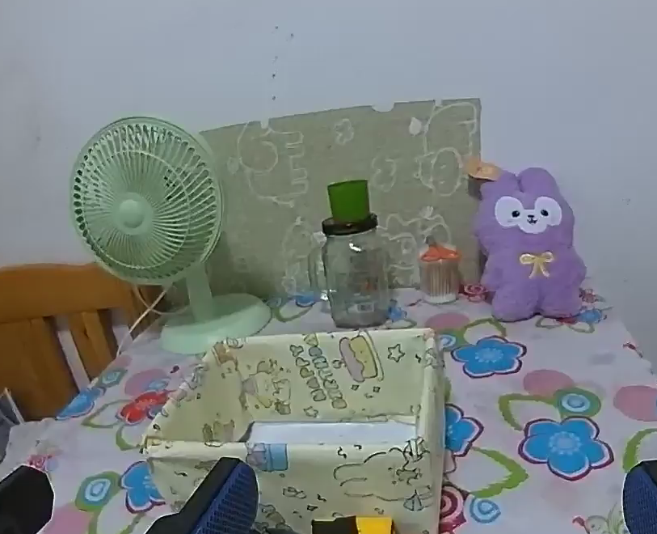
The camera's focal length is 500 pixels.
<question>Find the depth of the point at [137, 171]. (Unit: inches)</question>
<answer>About 21.8 inches.</answer>
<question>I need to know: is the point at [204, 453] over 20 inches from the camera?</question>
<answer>No.</answer>
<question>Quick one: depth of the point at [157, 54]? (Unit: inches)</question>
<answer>About 28.9 inches.</answer>
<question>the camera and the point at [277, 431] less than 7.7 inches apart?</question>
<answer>No.</answer>
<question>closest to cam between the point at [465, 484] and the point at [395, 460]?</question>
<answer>The point at [395, 460].</answer>
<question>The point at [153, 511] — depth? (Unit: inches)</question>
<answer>About 14.7 inches.</answer>
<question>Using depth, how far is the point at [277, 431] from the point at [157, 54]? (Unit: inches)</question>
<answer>About 24.6 inches.</answer>
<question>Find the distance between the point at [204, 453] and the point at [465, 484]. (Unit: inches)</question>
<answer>About 7.8 inches.</answer>
